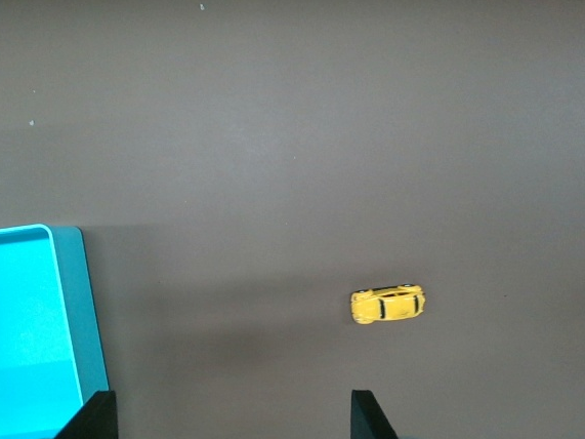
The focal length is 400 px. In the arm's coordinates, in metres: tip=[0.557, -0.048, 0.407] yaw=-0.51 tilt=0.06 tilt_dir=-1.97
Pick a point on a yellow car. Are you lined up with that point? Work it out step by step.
Yellow car: at (404, 301)
Going straight down, the gripper lands at: (251, 248)
Gap right in the picture ~ 0.198 m
Gap up in the picture ~ -0.065 m
Picture right, in the arm's axes = (cos(yaw), sin(yaw)) = (cos(-0.51), sin(-0.51)) = (0.873, -0.488)
Picture up, in the arm's axes = (-sin(yaw), cos(yaw)) = (0.488, 0.873)
Move = gap right * picture right + gap up * picture up = 0.198 * (0.873, -0.488) + (-0.065) * (0.488, 0.873) = (0.141, -0.153) m
Goal = tip + move = (0.557, -0.048) + (0.141, -0.153) = (0.698, -0.201) m
Distance to move = sqrt(0.141**2 + (-0.153)**2) = 0.208 m
Lined up (within 0.02 m)? 0.208 >= 0.02, so no
